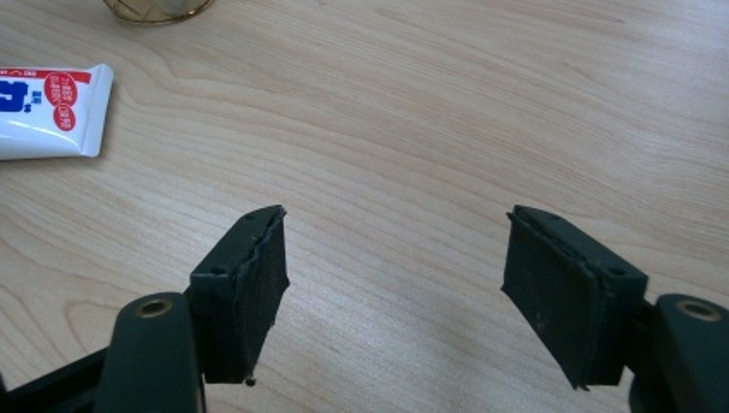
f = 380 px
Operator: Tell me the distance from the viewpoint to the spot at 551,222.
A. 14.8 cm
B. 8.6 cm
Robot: B.
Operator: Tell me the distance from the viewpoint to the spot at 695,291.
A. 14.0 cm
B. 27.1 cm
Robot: A.
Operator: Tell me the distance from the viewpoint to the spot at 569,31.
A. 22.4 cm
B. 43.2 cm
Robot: A.
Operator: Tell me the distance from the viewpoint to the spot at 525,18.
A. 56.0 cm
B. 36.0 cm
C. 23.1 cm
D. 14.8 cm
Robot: C.
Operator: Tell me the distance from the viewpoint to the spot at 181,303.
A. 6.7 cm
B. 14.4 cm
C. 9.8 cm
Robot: A.
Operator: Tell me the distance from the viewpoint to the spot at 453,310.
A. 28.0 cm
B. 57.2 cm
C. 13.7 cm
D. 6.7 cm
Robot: C.
